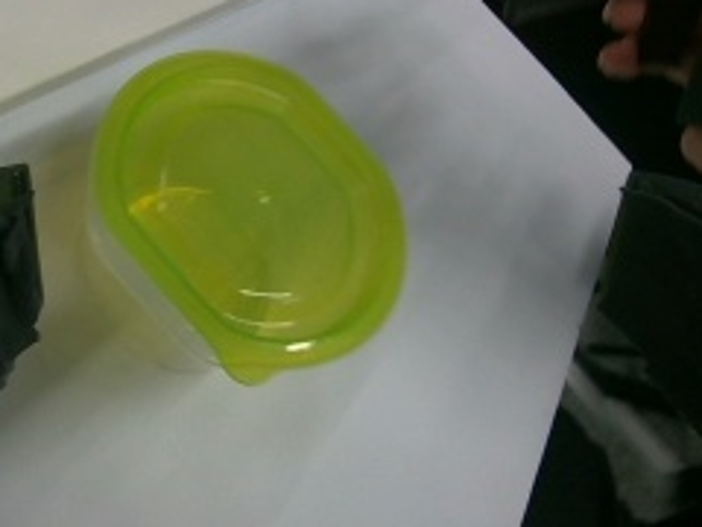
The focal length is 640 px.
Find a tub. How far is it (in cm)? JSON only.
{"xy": [250, 215], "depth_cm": 18.8}
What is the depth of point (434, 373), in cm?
27.3
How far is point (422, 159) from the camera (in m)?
0.35
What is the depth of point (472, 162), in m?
0.37
